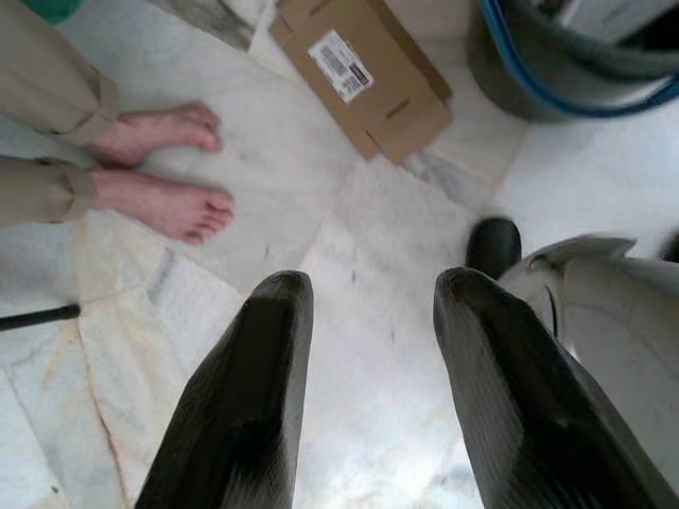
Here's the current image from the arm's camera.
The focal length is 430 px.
Operator: distance camera the white shipping label
Measure in millimeters.
Robot: Around 607 mm.
Operator: real length of the white shipping label (millimeters)?
Robot: Around 95 mm.
Operator: How wide do my fingers need to spread to hold the white shipping label (millimeters)?
Robot: Around 50 mm.
